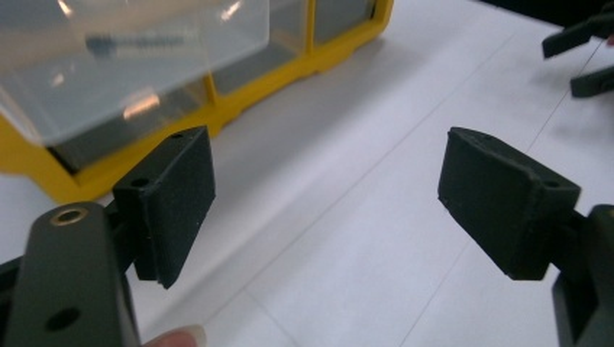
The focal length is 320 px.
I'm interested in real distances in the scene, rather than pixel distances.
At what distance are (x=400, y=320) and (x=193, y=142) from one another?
168 millimetres

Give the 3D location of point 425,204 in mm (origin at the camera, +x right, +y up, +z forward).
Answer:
(93, -24, 248)

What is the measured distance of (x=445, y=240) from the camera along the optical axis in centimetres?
22.8

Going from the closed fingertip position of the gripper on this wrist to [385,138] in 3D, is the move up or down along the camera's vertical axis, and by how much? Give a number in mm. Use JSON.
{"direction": "up", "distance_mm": 29}

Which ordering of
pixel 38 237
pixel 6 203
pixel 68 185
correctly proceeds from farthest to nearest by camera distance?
pixel 6 203 → pixel 68 185 → pixel 38 237

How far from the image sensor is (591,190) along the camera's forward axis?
0.872 ft

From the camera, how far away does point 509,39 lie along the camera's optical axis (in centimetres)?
42.7

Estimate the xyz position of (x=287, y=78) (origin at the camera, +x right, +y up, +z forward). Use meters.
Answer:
(-0.020, 0.097, 0.320)

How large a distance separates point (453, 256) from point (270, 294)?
130mm

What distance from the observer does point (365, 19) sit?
1.264 feet

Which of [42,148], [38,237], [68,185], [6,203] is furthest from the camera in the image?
[6,203]

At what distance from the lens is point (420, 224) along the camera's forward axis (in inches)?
9.31

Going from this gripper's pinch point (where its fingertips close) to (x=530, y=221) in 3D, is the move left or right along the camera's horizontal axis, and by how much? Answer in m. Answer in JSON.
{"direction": "right", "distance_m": 0.048}

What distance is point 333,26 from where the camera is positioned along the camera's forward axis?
345 millimetres

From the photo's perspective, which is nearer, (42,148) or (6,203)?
(42,148)

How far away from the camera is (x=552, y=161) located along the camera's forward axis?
0.935 feet

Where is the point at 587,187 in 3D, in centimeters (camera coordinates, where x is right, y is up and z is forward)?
(24.0, -1.2, 26.7)

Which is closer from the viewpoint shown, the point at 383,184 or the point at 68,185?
the point at 68,185

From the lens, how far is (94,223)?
66mm

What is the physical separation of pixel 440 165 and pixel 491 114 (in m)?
0.102

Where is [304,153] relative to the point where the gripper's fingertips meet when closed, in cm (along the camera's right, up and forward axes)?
(-0.7, 1.3, 16.9)

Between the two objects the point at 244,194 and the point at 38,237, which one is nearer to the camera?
the point at 38,237

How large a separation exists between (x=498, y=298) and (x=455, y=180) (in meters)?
0.152

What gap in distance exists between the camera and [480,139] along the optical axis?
94mm

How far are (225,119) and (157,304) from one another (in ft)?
0.525

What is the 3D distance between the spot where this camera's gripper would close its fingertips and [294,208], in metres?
0.138

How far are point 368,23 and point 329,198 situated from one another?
251 mm
